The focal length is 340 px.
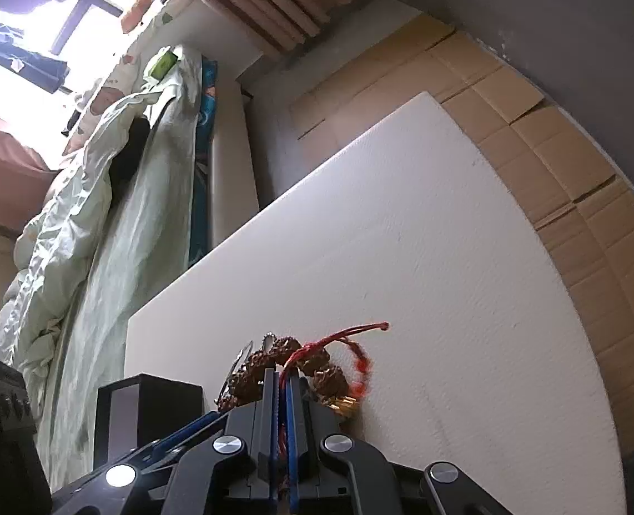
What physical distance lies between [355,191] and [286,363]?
12.8 centimetres

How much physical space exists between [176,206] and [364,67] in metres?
0.863

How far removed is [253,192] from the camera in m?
0.957

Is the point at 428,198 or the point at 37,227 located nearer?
the point at 428,198

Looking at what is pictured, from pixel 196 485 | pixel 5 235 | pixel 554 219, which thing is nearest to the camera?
pixel 196 485

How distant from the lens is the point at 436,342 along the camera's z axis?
0.541 feet

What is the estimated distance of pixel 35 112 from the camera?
1.625 m

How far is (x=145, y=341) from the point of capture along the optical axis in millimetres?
359

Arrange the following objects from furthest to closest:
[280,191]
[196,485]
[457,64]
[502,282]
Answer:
[280,191] > [457,64] > [502,282] > [196,485]

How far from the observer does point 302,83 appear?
4.257 ft

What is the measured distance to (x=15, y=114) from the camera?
1.404 metres

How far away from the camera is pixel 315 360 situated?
0.626ft

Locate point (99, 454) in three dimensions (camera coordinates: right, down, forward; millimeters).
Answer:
(-203, 184, 234)

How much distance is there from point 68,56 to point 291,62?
1.908m

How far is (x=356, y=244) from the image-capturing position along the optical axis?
224mm

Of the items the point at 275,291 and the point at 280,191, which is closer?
the point at 275,291

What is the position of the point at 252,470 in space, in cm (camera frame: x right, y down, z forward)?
(-1.5, 5.1, 7.0)

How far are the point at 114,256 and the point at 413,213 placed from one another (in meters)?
0.577

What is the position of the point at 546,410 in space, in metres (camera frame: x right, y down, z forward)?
(0.104, 0.063, 0.114)

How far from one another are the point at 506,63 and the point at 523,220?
2.827 feet

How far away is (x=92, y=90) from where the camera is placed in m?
1.574

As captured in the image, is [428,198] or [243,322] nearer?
[428,198]

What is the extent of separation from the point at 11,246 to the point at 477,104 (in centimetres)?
283.9
